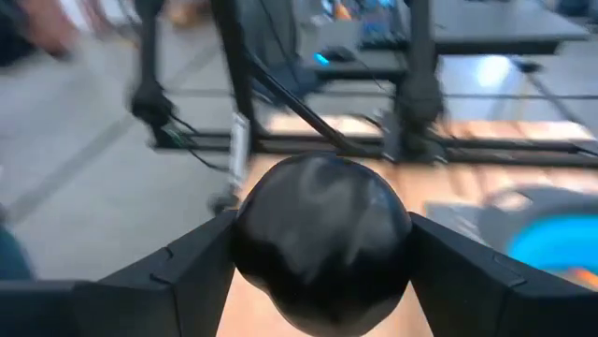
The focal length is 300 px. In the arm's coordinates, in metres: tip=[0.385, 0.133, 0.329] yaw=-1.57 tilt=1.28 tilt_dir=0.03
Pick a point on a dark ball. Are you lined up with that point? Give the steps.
Dark ball: at (320, 238)
Where the gripper would land if it went straight down: (325, 222)
Gap right in the picture ≈ -0.002 m
Gap up in the picture ≈ -0.024 m
Picture right, in the arm's axes = (cos(yaw), sin(yaw)) = (cos(-1.57), sin(-1.57)) = (0.001, -1.000)
Picture up, in the arm's axes = (-sin(yaw), cos(yaw)) = (1.000, 0.001)
Move = gap right · picture right + gap up · picture up = -0.002 · (0.001, -1.000) + (-0.024) · (1.000, 0.001) = (-0.024, 0.002) m
Target = tip + move = (0.385, 0.133) + (-0.024, 0.002) = (0.361, 0.135) m
Distance to move = √((-0.024)² + 0.002²) = 0.024 m
Lined up (within 0.02 m)? 0.024 ≥ 0.02, so no
